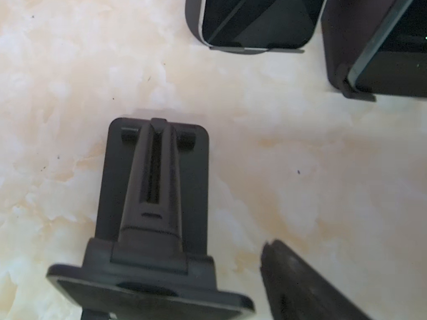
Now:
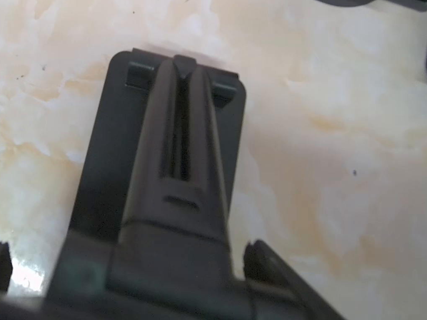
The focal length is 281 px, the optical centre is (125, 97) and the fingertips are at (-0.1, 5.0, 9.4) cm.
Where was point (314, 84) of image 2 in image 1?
[253, 115]
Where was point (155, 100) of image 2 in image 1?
[137, 153]
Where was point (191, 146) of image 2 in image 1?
[161, 181]
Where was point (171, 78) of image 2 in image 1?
[148, 136]
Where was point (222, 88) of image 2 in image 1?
[185, 136]
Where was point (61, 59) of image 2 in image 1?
[70, 147]
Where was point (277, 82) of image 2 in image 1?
[226, 121]
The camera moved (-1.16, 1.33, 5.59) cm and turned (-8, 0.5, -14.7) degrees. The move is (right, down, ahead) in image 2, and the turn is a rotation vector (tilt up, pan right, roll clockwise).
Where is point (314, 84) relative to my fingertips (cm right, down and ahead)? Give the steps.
In image 1: (253, 115)
Lens distortion: small
With the camera's turn undone = (253, 115) rotated by (8, -0.5, 14.7) degrees = (245, 107)
Disparity in x = 245 - 314 = -69 px
Pixels from centre = 245 - 125 = 120 px
Depth = (focal length * move right - pixels from centre * move ahead) / disparity = (281 * (-1.16) - 120 * 5.59) / (-69) = (-325.96 - 670.8) / (-69) = -996.76 / (-69) = 14.4 cm
Right of the camera = (x - centre x) * depth / focal length = (314 - 125) * 14.4 / 281 = 9.7 cm
Down from the camera = (y - centre y) * depth / focal length = (84 - 97) * 14.4 / 281 = -0.7 cm
From the fingertips = (right, down, depth) - fingertips = (9.7, -0.7, 14.4) - (-0.1, 5.0, 9.4) = (9.8, -5.7, 5.0) cm
If I closed now, would that point be between the fingertips? no
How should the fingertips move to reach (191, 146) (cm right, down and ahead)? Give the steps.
In image 1: (161, 181)
Lens distortion: small
With the camera's turn undone = (161, 181) rotated by (8, -0.5, 14.7) degrees = (141, 146)
Disparity in x = 141 - 191 = -50 px
Pixels from centre = 141 - 125 = 16 px
Depth = (focal length * move right - pixels from centre * move ahead) / disparity = (281 * (-1.16) - 16 * 5.59) / (-50) = (-325.96 - 89.44) / (-50) = -415.4 / (-50) = 8.3 cm
Right of the camera = (x - centre x) * depth / focal length = (191 - 125) * 8.3 / 281 = 1.9 cm
Down from the camera = (y - centre y) * depth / focal length = (146 - 97) * 8.3 / 281 = 1.4 cm
From the fingertips = (right, down, depth) - fingertips = (1.9, 1.4, 8.3) - (-0.1, 5.0, 9.4) = (2.0, -3.6, -1.1) cm
If I closed now, would that point be between the fingertips? no
